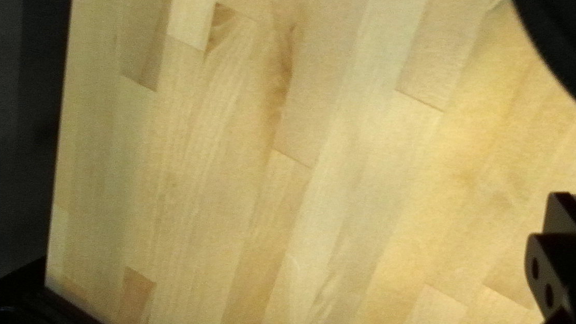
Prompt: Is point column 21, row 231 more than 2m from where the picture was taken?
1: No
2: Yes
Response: 1

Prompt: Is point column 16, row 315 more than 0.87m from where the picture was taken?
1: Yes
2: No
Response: 2

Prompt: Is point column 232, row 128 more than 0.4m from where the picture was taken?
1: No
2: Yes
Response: 1

